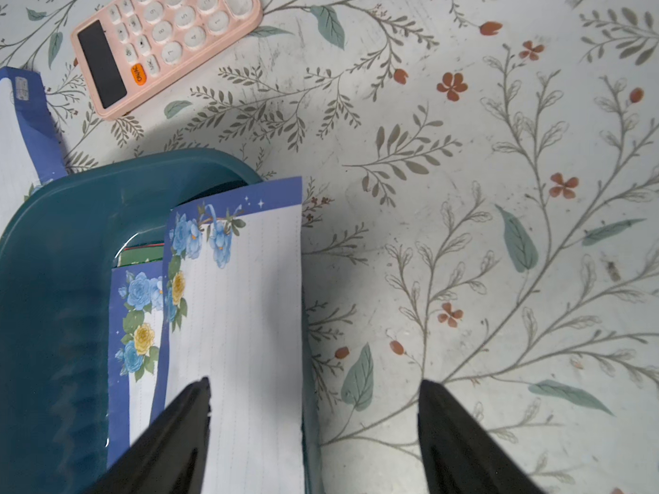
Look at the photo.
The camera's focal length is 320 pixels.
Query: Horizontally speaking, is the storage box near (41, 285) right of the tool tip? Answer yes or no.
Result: no
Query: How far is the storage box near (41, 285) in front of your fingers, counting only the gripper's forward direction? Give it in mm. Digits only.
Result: 84
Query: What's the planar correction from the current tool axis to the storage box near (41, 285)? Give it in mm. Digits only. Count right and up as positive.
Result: [-161, -26]
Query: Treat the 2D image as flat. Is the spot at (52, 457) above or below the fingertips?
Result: below
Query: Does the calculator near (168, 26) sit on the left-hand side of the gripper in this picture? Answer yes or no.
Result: yes
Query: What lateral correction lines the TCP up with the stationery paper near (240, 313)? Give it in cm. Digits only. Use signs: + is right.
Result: -4
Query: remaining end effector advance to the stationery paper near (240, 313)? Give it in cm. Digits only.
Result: 5
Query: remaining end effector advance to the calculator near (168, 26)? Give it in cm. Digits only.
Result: 20
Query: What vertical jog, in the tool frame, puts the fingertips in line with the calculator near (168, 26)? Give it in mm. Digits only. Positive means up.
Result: 103
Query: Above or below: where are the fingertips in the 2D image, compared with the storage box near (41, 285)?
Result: below
